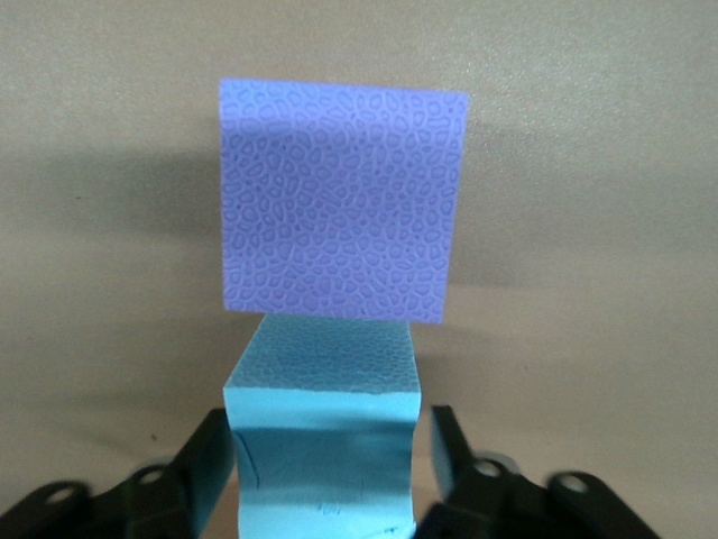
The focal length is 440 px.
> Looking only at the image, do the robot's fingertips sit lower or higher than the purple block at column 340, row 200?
Lower.
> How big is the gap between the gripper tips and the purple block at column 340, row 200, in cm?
9.8
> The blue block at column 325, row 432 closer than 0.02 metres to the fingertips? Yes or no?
No.
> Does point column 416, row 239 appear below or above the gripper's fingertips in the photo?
Above.
